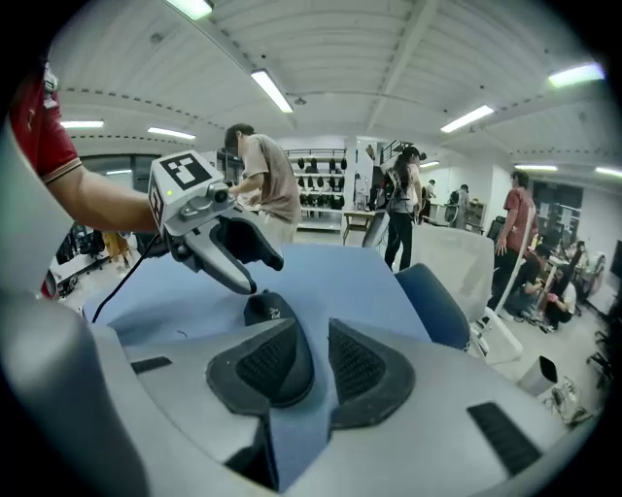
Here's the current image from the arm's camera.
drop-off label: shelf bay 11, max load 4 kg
Q: Which one is less deep in the scene, point <304, 185> or the spot at <436, 301>? Answer in JSON.
A: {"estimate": "spot at <436, 301>"}
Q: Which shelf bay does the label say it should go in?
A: Shelf bay 11
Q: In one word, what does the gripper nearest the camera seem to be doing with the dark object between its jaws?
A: Grasping
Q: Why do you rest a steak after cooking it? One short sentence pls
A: Resting lets the juices redistribute so less runs out when you cut it.
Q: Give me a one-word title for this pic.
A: Workshop
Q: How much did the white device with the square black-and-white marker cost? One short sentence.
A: I can't tell its price from the photo.
